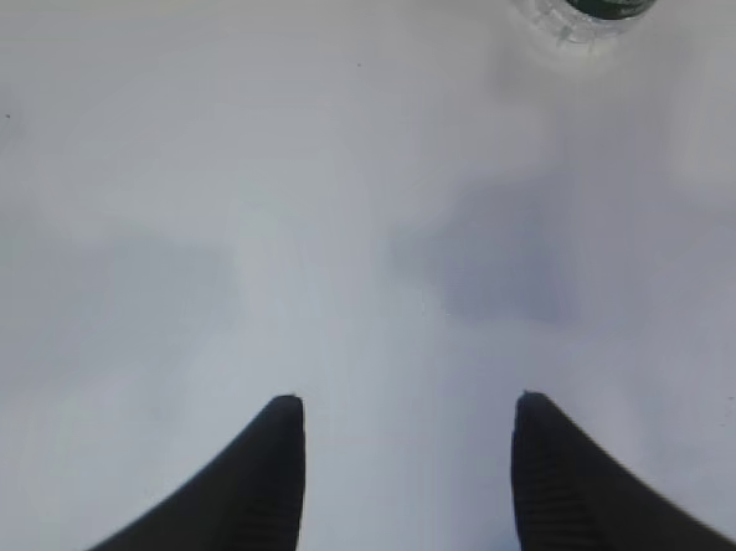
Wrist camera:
Input: Tell the distance of the fingers tips to the bottle near (x=588, y=25).
Output: About 9.5 in.
